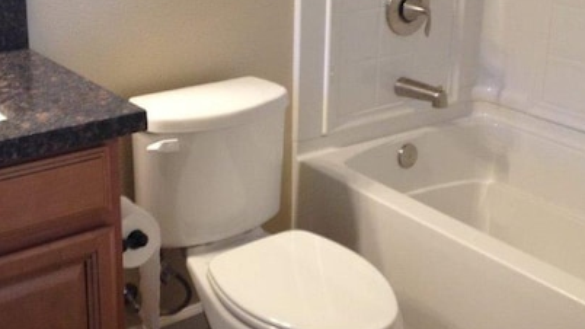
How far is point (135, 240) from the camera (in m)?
1.868
